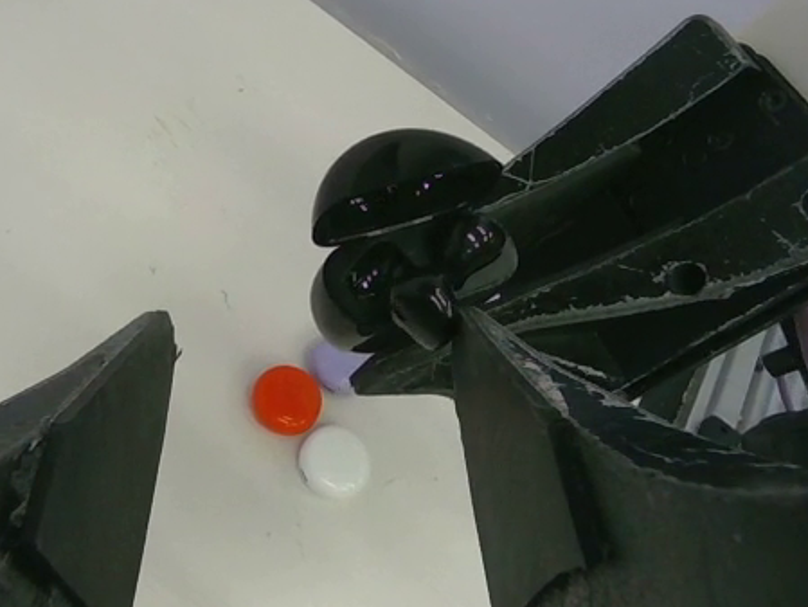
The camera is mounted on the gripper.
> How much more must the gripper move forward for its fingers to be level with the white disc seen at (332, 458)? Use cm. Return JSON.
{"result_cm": 10.3}
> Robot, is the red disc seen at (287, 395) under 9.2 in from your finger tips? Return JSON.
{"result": false}
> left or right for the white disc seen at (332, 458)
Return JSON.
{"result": "right"}
